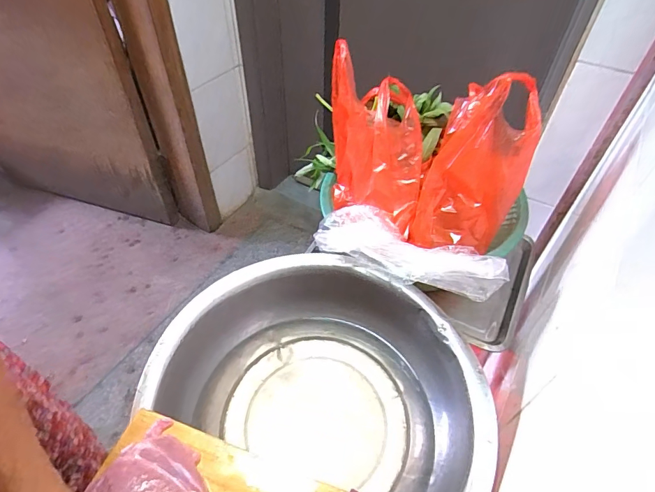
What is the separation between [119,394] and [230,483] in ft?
2.975

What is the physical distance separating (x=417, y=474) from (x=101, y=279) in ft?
4.252

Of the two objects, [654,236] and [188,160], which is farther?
[188,160]

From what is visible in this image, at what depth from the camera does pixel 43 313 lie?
4.472 feet

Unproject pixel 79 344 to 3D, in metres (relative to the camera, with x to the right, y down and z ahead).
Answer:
(-0.752, 0.299, 1.249)

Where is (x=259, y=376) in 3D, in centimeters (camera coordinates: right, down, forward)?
(-10.5, 20.1, 63.6)

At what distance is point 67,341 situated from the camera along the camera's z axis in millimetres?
1255

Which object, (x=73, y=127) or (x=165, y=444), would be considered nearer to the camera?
(x=165, y=444)

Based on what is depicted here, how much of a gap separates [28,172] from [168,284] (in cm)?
87.3

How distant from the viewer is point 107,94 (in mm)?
1299

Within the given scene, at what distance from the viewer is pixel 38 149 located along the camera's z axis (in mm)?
1534

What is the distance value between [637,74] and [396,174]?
41.6 centimetres

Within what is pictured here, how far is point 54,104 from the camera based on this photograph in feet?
4.369

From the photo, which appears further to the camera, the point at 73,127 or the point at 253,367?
the point at 73,127

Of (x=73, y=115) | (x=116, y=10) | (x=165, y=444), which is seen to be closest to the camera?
(x=165, y=444)

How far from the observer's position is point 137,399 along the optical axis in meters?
0.502

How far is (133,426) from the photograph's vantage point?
46.2 centimetres

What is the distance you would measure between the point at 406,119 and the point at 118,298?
116.7 cm

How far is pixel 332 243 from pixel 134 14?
95.0cm

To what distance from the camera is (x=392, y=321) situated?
649 millimetres

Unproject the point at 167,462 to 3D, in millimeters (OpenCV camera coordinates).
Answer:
(-160, 217, 414)

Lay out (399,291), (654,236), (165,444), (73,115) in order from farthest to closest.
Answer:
(73,115) → (654,236) → (399,291) → (165,444)

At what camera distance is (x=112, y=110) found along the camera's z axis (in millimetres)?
1324
